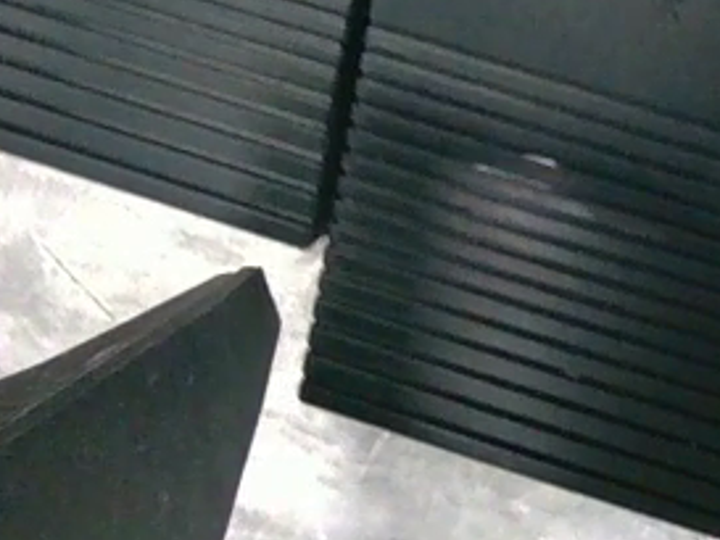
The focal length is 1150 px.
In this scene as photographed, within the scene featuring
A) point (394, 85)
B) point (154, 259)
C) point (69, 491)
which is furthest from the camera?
point (154, 259)

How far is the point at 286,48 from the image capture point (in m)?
0.131

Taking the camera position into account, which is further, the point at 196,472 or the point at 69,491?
the point at 196,472

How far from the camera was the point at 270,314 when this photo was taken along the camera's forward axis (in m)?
0.155

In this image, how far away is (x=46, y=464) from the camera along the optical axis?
102mm

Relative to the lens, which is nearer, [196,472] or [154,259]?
[196,472]

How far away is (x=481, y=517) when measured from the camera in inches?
7.20

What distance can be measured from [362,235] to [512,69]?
0.028 meters

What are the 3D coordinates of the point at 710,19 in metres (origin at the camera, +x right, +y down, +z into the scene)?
(0.035, -0.025, 0.111)

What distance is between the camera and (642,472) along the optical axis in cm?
13.6

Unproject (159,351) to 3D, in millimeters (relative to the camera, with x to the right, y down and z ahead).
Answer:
(-19, 8, 123)

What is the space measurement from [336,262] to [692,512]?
52 mm

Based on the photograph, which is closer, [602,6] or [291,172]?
[602,6]

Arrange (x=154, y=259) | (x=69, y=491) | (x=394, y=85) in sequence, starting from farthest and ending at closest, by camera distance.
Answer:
(x=154, y=259)
(x=394, y=85)
(x=69, y=491)

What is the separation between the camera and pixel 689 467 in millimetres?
133

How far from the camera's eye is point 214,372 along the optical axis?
0.447ft

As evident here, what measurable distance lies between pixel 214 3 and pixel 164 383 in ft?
0.138

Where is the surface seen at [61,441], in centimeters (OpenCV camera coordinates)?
(-2.4, 1.4, 10.4)

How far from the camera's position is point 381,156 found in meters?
0.132

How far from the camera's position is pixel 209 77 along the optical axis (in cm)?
13.5

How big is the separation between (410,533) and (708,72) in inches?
4.02

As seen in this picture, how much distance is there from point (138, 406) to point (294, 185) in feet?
0.105
